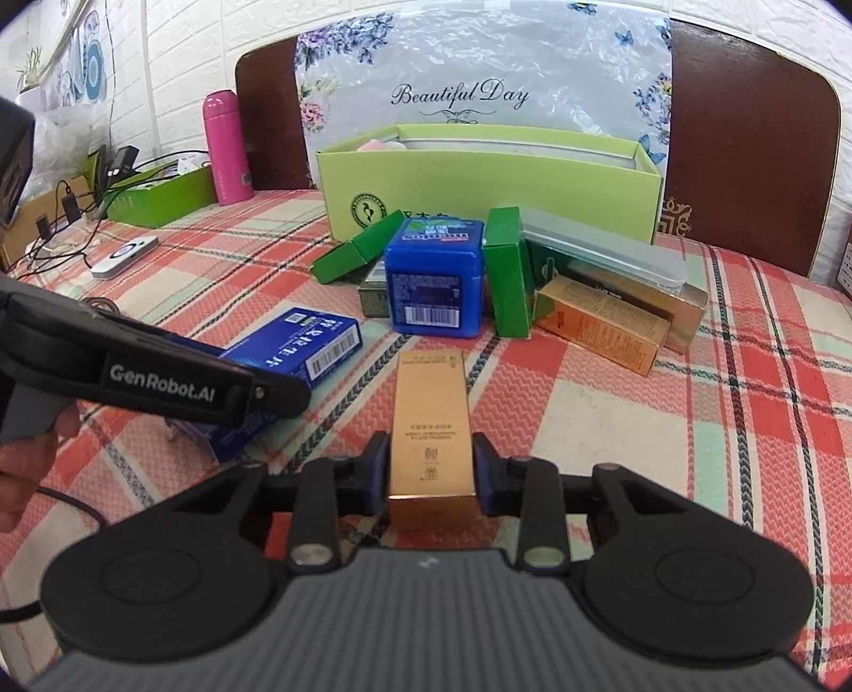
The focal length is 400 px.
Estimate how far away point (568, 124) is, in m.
0.355
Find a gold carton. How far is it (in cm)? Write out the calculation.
Pixel: (431, 431)
Opposite edges: (391, 441), (471, 436)
Size in the image = sqrt((471 - 391)**2 + (441 - 436)**2) = 80 px
Real size ~ 2.7 cm
Depth = focal length * real size / size in the image = 400 * 2.7 / 80 = 13.5 cm
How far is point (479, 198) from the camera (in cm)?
28.3
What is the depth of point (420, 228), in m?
0.227
